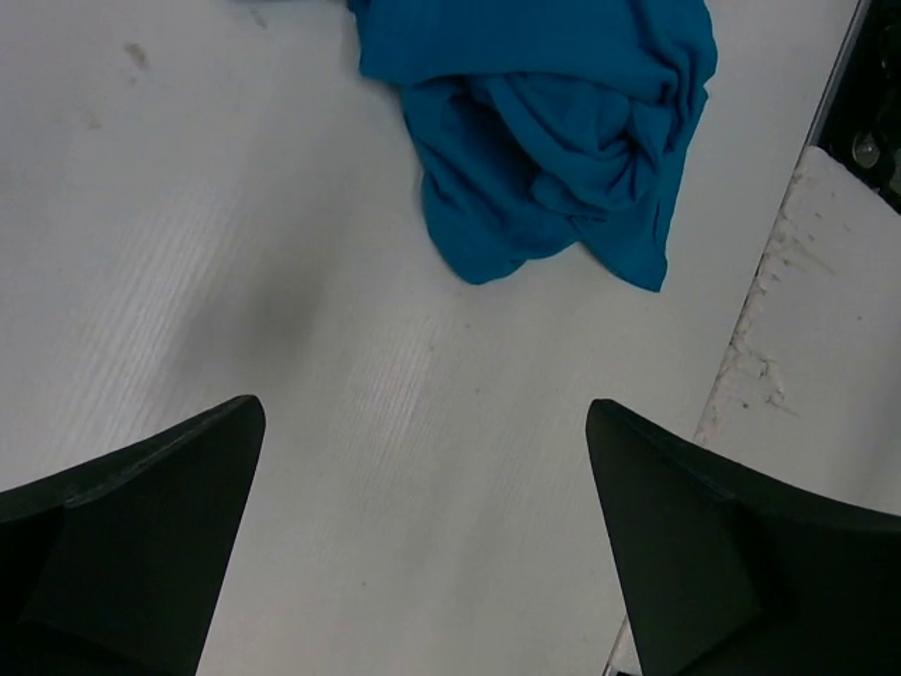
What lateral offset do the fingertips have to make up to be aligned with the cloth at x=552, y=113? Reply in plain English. Measured left/right from the fingertips, the cloth sits 5.5 cm right.
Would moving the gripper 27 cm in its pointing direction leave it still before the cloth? No.
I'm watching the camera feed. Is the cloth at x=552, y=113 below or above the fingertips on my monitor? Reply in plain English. In the picture, the cloth at x=552, y=113 is above the fingertips.
